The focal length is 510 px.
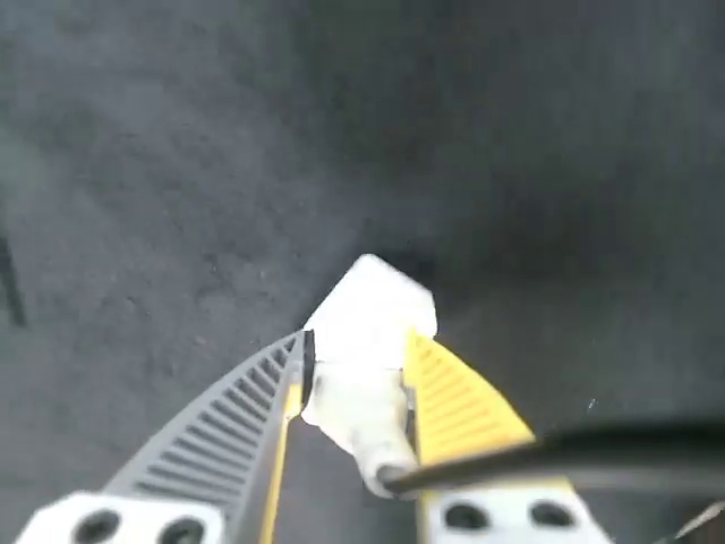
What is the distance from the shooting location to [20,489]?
0.708 feet

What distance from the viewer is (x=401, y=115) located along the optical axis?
15.0cm

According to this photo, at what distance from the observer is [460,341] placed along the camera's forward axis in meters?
0.182

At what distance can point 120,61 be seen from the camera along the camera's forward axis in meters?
0.145

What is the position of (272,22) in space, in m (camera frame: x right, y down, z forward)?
(-0.021, -0.066, 0.141)

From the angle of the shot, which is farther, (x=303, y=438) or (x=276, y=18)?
(x=303, y=438)

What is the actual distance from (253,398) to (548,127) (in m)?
0.113

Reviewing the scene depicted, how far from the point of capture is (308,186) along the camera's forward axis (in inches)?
6.28

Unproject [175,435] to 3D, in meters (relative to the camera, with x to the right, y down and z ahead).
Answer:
(-0.030, 0.029, 0.089)

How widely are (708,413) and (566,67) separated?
0.143 metres

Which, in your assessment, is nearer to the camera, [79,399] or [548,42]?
[548,42]

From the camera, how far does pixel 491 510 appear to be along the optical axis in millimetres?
73

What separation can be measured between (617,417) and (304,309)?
12.6 cm

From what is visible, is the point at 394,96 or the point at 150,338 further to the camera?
the point at 150,338

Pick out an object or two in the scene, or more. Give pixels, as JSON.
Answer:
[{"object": "white plug", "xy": [368, 307]}]

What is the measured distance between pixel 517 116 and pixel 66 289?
0.156 metres

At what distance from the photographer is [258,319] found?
180mm

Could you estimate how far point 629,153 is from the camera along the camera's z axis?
154 millimetres
